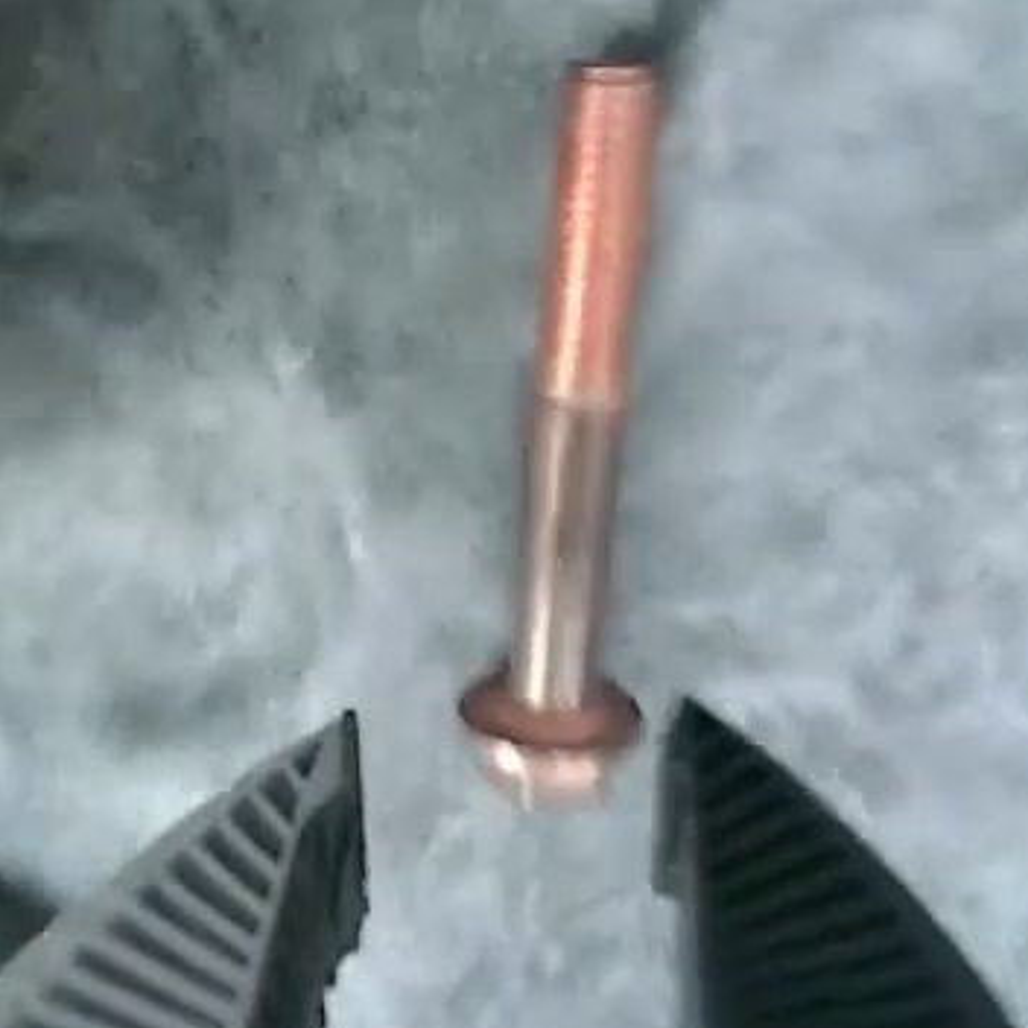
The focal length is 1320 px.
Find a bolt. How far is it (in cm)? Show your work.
Position in the image: (570, 430)
Edge pixels: (547, 799), (572, 75)
Size in pixels = sqrt((572 - 547)^2 + (799 - 75)^2) = 724 px
Real size ≈ 7.5 cm
Depth = focal length * real size / size in pixels = 1320 * 7.5 / 724 = 13.7 cm
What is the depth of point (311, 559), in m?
0.145
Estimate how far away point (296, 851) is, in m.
0.109
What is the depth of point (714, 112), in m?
0.122
